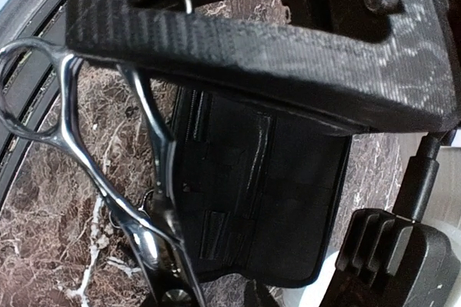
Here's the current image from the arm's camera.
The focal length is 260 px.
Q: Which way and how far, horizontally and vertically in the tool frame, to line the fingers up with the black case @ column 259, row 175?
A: right: 5.5 cm; down: 5.1 cm
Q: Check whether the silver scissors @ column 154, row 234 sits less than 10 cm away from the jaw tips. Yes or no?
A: yes
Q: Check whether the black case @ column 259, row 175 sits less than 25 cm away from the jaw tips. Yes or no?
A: yes
